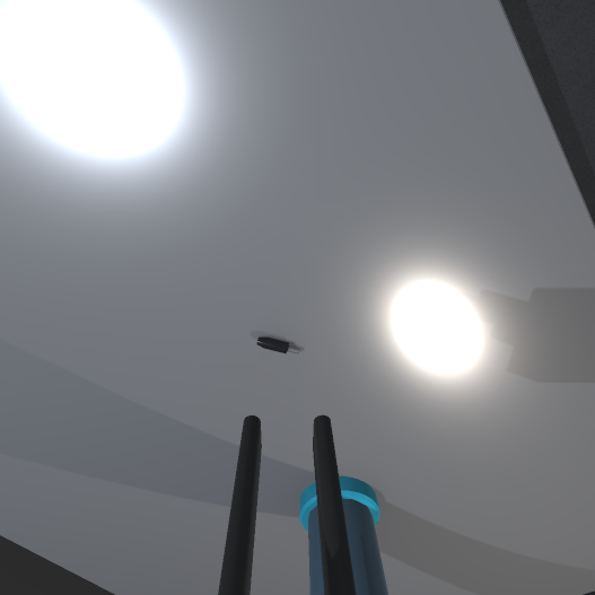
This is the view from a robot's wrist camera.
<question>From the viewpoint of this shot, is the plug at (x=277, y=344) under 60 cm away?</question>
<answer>Yes</answer>
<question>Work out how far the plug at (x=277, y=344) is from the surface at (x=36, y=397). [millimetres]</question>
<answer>My estimate is 245 mm.</answer>
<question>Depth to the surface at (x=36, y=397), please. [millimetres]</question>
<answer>It's 345 mm away.</answer>
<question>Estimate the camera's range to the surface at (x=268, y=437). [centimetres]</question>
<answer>Roughly 37.1 cm.</answer>
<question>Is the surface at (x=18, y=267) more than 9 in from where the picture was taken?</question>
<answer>Yes</answer>
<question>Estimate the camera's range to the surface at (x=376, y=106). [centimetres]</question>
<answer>Maybe 24.0 cm.</answer>
